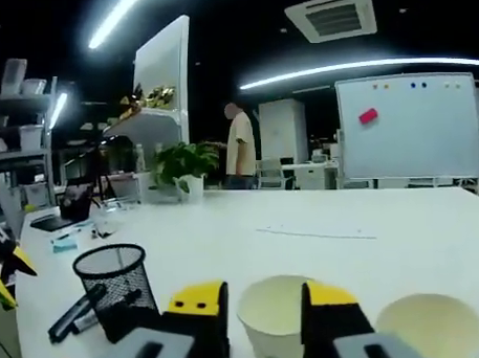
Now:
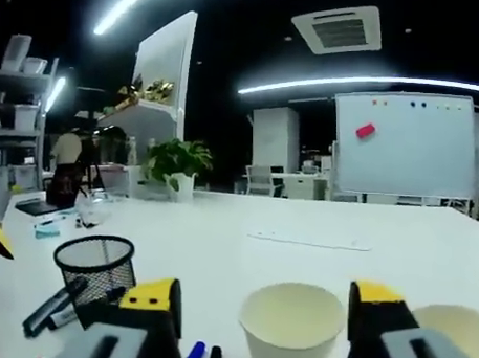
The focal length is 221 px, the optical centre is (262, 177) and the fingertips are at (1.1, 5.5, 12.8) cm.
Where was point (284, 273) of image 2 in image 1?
[290, 265]
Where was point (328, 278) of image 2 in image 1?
[331, 268]
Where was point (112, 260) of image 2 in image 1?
[126, 265]
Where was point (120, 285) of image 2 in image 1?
[136, 287]
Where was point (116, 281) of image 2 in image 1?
[132, 284]
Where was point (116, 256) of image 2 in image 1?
[130, 262]
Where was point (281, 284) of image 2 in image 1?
[272, 276]
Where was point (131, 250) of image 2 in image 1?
[142, 255]
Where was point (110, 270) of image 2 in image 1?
[126, 275]
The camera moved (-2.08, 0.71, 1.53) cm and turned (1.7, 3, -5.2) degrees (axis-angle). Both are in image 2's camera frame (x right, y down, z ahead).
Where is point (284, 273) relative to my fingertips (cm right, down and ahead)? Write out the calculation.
Same point in image 1: (290, 265)
Lens distortion: small
With the camera's turn undone = (290, 265) rotated by (-1.7, -3, 5.2) degrees = (270, 274)
Shift in x = 270 − 284 = -14 px
Pixels from centre = 270 − 262 = 8 px
Depth = (focal length × move right − pixels from centre × move ahead) ÷ shift = (221 × (-2.08) − 8 × 1.53) ÷ (-14) = (-459.68 − 12.24) ÷ (-14) = -471.92 ÷ (-14) = 33.7 cm
Right of the camera ≈ 3.6 cm
Down from the camera ≈ 15.8 cm
Offset = (right, down, depth) − fingertips = (3.6, 15.8, 33.7) − (1.1, 5.5, 12.8) = (2.5, 10.3, 20.9) cm
Would closing now pinch that exact spot? no
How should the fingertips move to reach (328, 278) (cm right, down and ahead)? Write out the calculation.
Same point in image 1: (331, 268)
Lens distortion: too large to triangulate
Depth ≈ 31.2 cm
Right of the camera ≈ 10.5 cm
Down from the camera ≈ 16.0 cm
Offset = (right, down, depth) − fingertips = (10.5, 16.0, 31.2) − (1.1, 5.5, 12.8) = (9.4, 10.5, 18.4) cm
Would closing now pinch that exact spot? no
